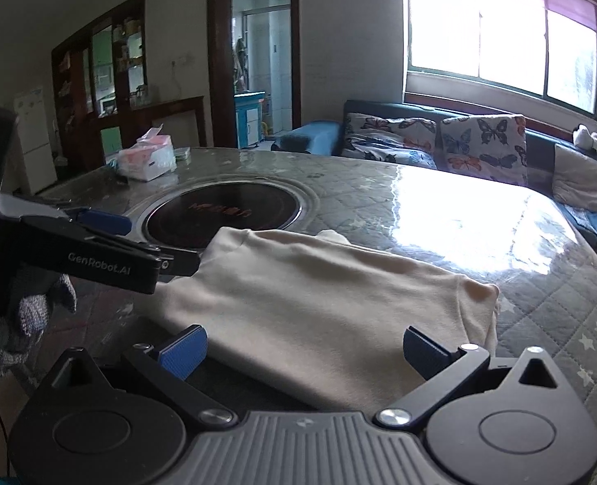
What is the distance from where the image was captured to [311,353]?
7.57 inches

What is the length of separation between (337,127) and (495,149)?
107.2 centimetres

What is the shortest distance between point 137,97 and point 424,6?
9.332 ft

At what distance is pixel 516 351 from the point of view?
0.193m

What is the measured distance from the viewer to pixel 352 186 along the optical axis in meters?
0.517

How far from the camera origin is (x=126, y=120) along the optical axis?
2.425 m

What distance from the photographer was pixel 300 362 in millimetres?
186

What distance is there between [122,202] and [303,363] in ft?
1.599

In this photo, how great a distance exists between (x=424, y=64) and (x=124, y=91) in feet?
10.586

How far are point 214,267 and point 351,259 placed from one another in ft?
0.409

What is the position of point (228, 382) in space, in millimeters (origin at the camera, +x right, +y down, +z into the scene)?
(-49, 96, 191)

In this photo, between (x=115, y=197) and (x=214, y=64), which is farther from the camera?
(x=214, y=64)

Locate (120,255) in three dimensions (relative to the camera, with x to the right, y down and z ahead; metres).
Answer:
(-0.093, 0.006, 0.139)

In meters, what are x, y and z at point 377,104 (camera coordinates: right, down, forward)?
(0.548, -0.977, 1.939)

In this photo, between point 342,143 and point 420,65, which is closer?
point 342,143

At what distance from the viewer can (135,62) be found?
2.612m

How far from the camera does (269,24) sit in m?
3.624

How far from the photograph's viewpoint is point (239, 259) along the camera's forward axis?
28.5 cm

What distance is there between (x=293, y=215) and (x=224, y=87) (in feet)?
8.454

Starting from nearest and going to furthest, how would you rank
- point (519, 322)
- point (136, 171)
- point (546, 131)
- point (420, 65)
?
point (519, 322), point (136, 171), point (546, 131), point (420, 65)

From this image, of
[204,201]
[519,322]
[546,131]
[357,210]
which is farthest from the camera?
[546,131]

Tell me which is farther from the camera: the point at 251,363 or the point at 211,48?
the point at 211,48

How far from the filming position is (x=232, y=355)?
0.191 meters
